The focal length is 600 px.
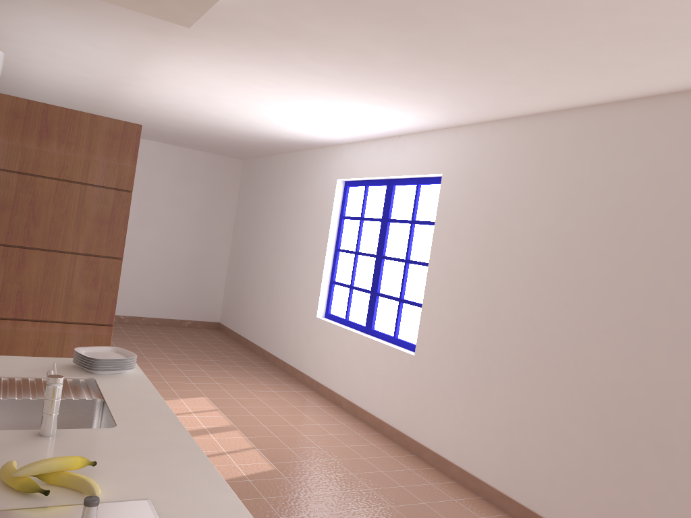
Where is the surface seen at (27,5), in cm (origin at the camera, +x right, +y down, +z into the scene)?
(-171, -137, 322)

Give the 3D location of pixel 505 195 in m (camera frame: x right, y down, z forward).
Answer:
(1.07, -0.43, 4.03)

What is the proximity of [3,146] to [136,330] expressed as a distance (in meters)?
4.83

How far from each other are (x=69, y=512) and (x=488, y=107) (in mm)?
3361

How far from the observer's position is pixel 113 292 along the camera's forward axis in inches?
139

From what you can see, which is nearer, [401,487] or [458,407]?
[401,487]

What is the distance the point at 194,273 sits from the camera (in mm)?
8528

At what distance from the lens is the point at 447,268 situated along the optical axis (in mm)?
4456

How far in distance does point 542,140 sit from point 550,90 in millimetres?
524

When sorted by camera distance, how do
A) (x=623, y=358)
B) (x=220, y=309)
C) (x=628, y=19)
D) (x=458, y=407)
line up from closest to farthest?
1. (x=628, y=19)
2. (x=623, y=358)
3. (x=458, y=407)
4. (x=220, y=309)

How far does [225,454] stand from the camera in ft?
12.9

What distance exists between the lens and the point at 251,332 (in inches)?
301

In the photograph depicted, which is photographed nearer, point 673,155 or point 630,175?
point 673,155

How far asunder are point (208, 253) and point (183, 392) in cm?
363

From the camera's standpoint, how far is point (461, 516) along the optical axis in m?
3.52

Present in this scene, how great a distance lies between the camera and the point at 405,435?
4.63m

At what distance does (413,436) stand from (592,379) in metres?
1.67

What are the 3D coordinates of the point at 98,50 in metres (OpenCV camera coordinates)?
(-1.62, -1.37, 3.93)

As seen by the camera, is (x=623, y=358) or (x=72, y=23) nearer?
(x=623, y=358)

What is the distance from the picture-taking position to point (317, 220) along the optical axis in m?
6.41

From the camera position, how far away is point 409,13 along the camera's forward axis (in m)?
2.57

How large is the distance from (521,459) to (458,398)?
0.66 metres

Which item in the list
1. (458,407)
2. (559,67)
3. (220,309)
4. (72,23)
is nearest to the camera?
(559,67)
